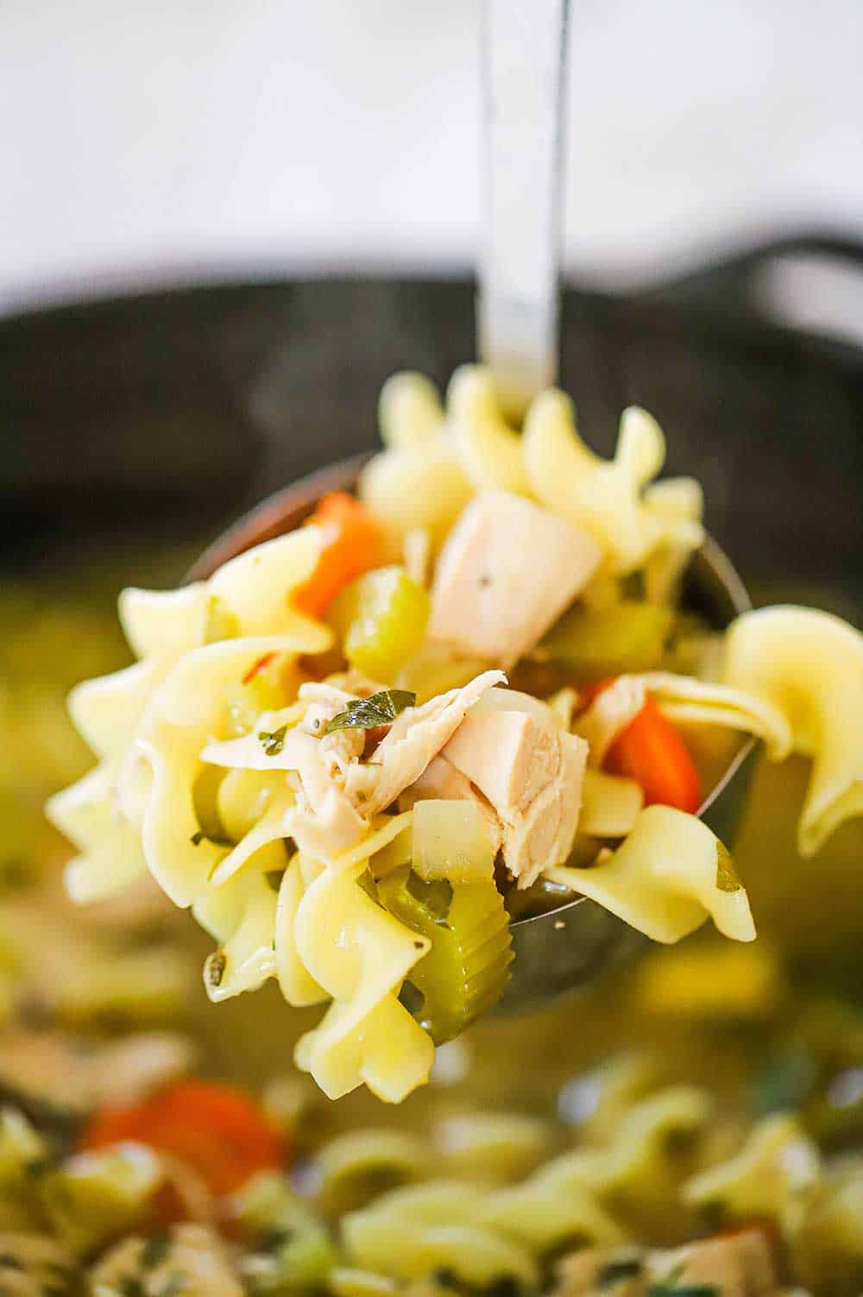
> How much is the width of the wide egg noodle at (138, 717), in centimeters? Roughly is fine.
Somewhere near 2 centimeters.
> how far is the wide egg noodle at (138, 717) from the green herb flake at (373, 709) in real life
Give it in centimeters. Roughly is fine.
approx 5 centimeters
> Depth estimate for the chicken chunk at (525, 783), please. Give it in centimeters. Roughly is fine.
It's 26 centimeters away.
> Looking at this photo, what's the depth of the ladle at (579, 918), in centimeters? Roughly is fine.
That's 28 centimeters.
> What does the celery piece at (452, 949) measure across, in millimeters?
Around 14 millimeters, I'd say.
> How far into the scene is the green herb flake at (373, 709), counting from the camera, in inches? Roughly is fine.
About 10 inches.
